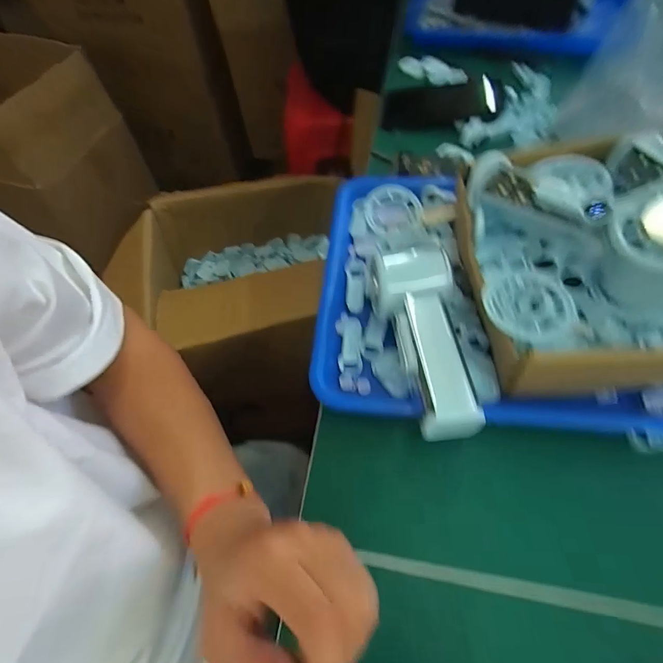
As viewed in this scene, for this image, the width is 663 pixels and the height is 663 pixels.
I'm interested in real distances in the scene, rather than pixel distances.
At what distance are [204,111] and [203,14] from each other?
297mm

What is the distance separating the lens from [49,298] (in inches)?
7.98

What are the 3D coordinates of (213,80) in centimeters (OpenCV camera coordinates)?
(-36.8, -78.4, 121.0)

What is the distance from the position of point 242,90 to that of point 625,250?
50.72 inches

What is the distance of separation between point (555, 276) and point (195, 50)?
4.288 ft

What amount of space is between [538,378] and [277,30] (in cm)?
107.5

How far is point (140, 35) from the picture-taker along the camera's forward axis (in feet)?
3.789

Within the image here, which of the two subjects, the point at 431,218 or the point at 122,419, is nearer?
the point at 122,419

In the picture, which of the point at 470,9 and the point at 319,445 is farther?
the point at 470,9

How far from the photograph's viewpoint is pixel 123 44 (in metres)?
1.190

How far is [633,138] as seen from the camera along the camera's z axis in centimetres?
28.9

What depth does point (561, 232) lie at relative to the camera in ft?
0.876

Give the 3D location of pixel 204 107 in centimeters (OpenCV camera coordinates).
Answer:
(-42.1, -74.6, 129.1)

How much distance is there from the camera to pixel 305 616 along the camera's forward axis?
0.549ft

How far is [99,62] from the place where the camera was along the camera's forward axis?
124.7 centimetres

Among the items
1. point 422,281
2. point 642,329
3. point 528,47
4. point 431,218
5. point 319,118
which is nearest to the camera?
point 642,329

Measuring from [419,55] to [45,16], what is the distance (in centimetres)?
135.0

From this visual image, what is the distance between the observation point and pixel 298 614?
0.169 meters

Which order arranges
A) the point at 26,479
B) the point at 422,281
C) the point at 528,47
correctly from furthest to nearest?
the point at 528,47
the point at 422,281
the point at 26,479

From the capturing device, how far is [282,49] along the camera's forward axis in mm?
1004

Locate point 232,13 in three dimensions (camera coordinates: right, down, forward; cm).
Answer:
(-25.0, -81.1, 98.1)

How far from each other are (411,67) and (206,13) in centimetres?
81.2

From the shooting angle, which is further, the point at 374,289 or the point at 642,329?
the point at 374,289
